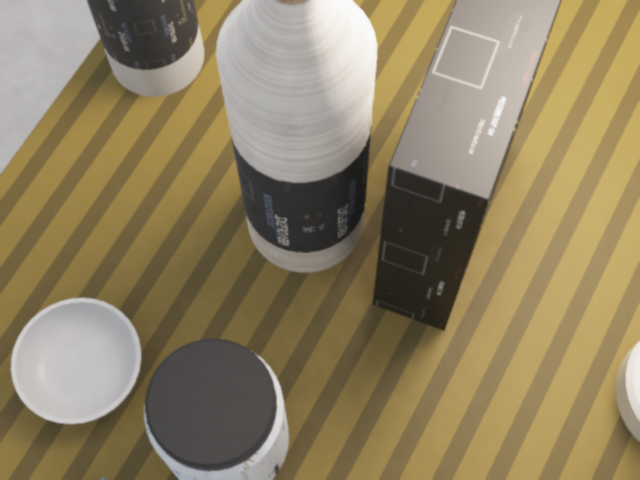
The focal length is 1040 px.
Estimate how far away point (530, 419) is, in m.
0.724
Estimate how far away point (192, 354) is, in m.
0.626
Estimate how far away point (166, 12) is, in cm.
73.3
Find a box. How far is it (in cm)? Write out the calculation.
Position in the image: (456, 152)
Endpoints: (403, 129), (503, 165)
Size in pixels = √((503 − 403)² + (165 − 129)²) = 106 px
Real size ≈ 5.6 cm
Depth = focal length × real size / size in pixels = 1040 × 5.6 / 106 = 54.9 cm
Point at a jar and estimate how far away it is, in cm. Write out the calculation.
Position in the image: (217, 413)
Endpoints: (144, 409), (284, 409)
Size in pixels = 284 − 144 = 140 px
Real size ≈ 8.4 cm
Depth = focal length × real size / size in pixels = 1040 × 8.4 / 140 = 62.4 cm
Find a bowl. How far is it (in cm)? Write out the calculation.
Position in the image: (76, 361)
Endpoints: (12, 361), (140, 361)
Size in pixels = 140 − 12 = 128 px
Real size ≈ 8.9 cm
Depth = focal length × real size / size in pixels = 1040 × 8.9 / 128 = 72.3 cm
